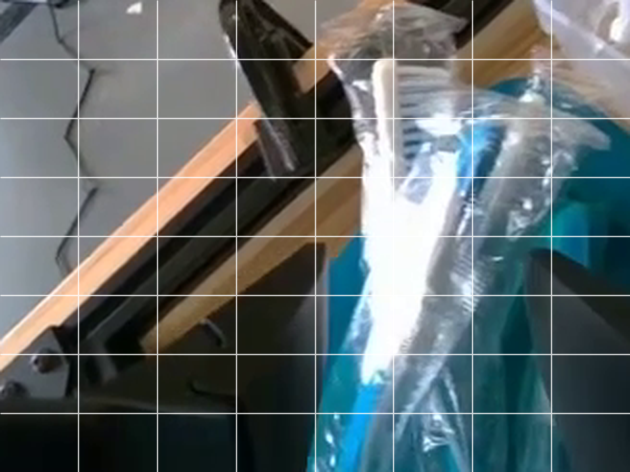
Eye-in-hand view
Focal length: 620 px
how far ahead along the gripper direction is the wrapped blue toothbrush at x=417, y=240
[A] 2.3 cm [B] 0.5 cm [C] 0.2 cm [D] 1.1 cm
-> [A]
